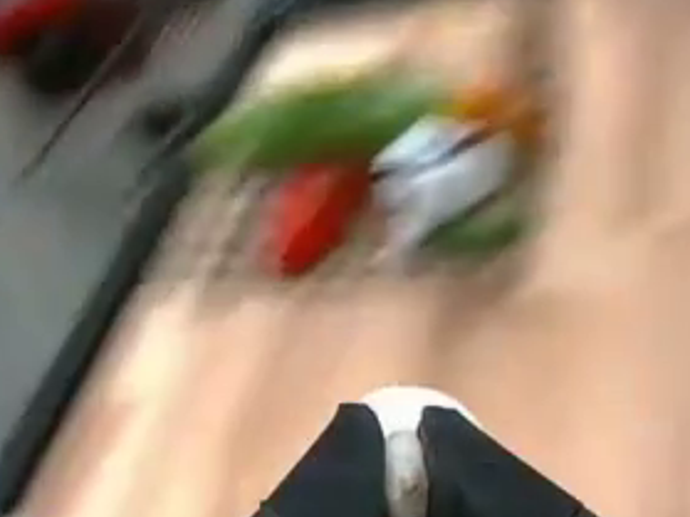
the spot where the red pepper at (x=322, y=196) is: what camera-relative move (left/right, up/down, forward/back) gets the green pepper at (x=332, y=119) there?
A. left by 0.6 centimeters / up by 4.4 centimeters / forward by 1.6 centimeters B. left by 0.6 centimeters / down by 4.4 centimeters / forward by 1.6 centimeters
=> B
Is the measured width of the red pepper at (x=322, y=196) below 7 centimeters?
A. No B. Yes
=> B
With an aperture of 7 centimeters, is the gripper too narrow for the green pepper at (x=332, y=119)?
A. Yes B. No
=> B
